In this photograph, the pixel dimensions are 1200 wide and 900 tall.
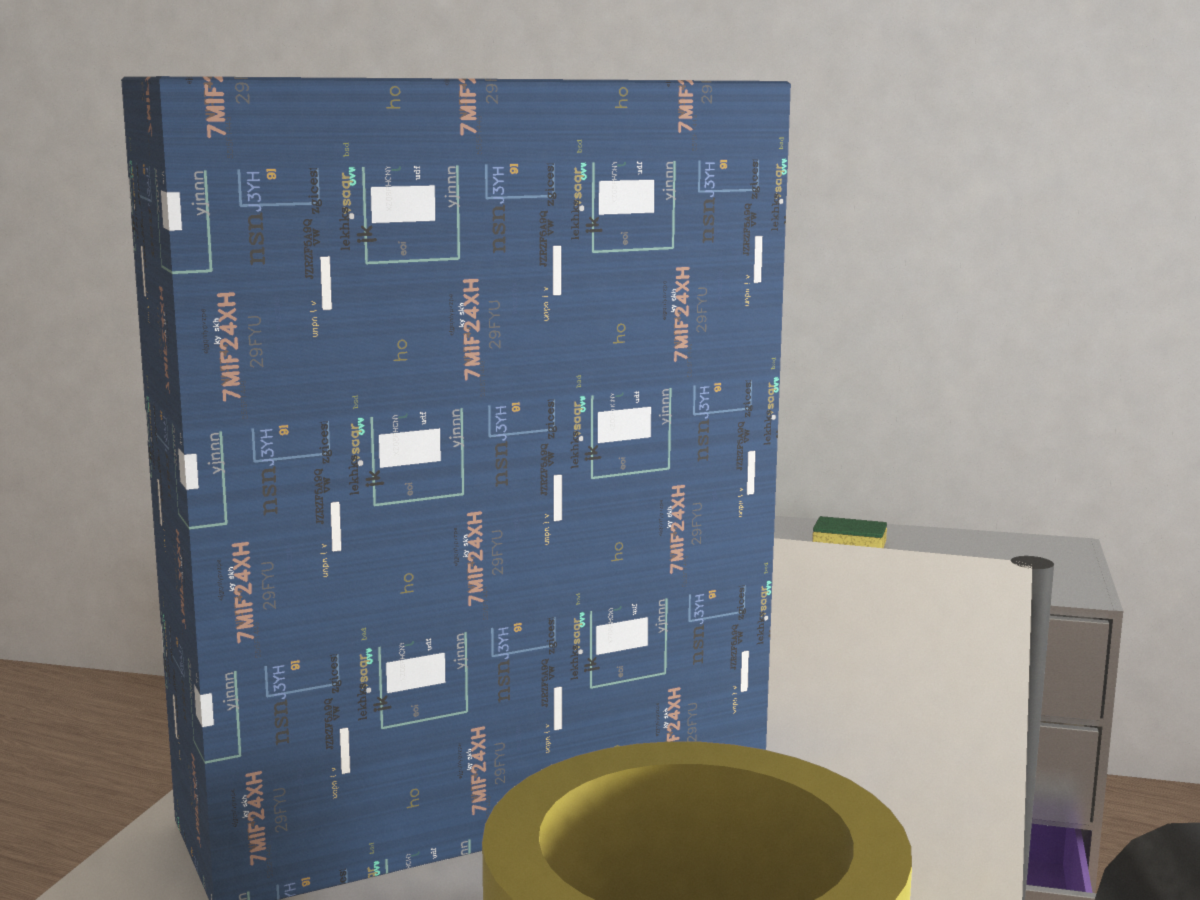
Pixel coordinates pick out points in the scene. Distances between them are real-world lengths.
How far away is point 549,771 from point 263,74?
9.585 feet

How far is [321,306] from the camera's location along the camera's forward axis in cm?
37.7

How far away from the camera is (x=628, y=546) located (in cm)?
43.5

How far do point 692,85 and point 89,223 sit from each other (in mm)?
3103

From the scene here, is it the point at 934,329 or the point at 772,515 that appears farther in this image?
the point at 934,329

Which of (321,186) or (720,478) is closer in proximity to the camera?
(321,186)

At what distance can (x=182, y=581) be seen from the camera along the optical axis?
392 millimetres

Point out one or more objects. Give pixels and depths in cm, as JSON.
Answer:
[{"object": "box", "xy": [449, 444], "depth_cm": 40.2}]

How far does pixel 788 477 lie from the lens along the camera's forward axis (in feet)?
9.94

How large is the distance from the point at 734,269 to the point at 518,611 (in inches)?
4.70

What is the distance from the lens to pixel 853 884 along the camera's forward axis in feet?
1.08

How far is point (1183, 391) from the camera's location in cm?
281.1

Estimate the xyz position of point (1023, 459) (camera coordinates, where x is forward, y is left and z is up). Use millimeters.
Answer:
(2911, -851, -19)

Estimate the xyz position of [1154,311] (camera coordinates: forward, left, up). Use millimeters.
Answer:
(2788, -1067, 267)

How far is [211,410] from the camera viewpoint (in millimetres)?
370

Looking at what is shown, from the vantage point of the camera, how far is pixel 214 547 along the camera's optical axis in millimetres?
378

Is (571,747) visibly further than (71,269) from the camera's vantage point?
No

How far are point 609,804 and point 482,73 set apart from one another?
273.9cm
